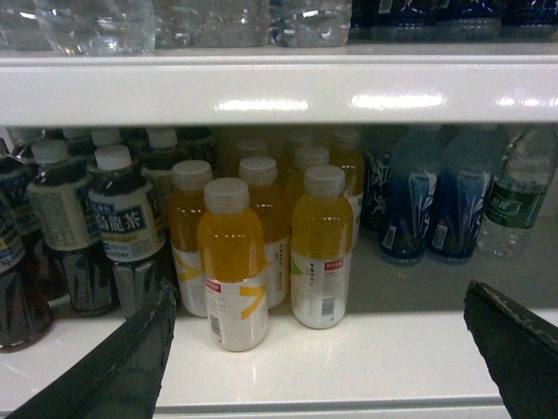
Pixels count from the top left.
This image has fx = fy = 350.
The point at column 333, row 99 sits 181 mm from the camera.
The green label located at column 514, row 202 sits 479 mm from the camera.
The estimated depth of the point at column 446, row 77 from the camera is 180 mm.
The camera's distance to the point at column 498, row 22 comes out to 366 mm.
